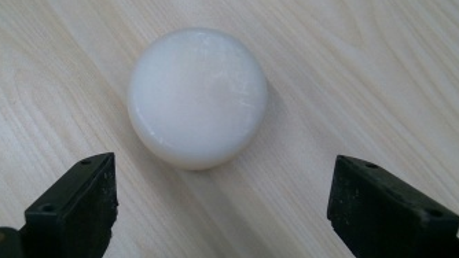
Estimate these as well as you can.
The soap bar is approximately 2.5in in width.
